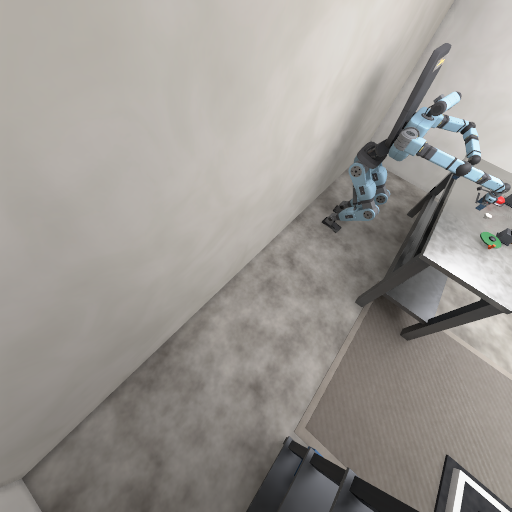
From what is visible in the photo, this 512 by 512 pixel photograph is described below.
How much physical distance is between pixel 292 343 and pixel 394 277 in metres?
0.984

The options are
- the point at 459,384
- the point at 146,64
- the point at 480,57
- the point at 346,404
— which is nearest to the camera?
the point at 146,64

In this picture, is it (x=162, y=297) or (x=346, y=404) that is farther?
(x=346, y=404)

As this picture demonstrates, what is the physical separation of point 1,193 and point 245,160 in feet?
2.772

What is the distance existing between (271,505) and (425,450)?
1218 millimetres

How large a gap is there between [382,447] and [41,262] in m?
2.277

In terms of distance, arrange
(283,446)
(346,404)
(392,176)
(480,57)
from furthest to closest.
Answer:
(392,176) > (480,57) > (346,404) > (283,446)

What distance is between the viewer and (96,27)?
41.2 cm

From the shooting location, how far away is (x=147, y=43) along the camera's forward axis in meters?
0.488

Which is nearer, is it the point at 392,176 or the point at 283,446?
the point at 283,446

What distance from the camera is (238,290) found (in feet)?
6.984

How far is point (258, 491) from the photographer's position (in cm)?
133.0

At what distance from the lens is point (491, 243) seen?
5.236 ft

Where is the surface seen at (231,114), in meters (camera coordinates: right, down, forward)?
(-0.089, -0.513, 0.817)

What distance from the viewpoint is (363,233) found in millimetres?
2771

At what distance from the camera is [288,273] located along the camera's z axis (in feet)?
7.576

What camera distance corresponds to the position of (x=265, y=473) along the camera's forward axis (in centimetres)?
148.0

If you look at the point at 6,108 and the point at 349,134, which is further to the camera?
the point at 349,134

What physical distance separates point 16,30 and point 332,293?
7.688ft

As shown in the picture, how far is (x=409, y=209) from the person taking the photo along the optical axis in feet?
10.340

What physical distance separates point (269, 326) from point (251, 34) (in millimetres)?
1847

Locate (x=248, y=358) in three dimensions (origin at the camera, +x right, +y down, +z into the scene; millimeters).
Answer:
(-61, 833, 1830)

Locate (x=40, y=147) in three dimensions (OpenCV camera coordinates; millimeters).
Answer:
(-436, -219, 455)
